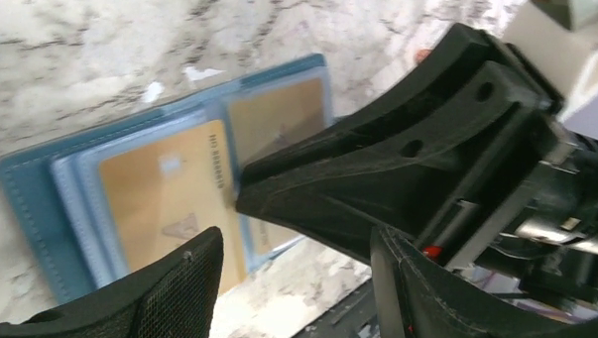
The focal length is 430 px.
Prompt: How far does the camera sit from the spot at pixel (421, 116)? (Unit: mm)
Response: Roughly 183 mm.

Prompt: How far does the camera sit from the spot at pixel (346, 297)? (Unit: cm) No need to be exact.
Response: I'd say 32 cm.

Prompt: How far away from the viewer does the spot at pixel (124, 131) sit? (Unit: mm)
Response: Roughly 159 mm.

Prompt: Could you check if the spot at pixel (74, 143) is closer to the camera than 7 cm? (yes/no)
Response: no

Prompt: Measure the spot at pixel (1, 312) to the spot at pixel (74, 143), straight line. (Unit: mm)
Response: My estimate is 63 mm.

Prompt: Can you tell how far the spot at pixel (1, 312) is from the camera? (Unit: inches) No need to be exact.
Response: I'd say 6 in.

